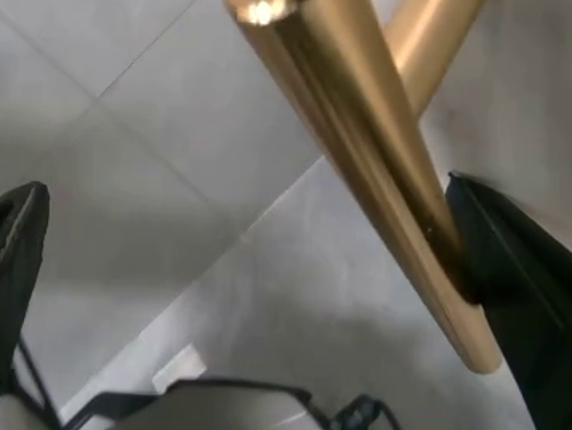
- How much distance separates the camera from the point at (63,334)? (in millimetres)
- 869 mm
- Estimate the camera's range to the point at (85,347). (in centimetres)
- 92.2 cm
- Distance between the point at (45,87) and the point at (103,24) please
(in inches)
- 4.0 in
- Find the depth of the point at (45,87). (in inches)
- 22.6 in
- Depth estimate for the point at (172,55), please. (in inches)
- 24.5 in
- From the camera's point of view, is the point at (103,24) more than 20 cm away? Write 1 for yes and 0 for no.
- 1
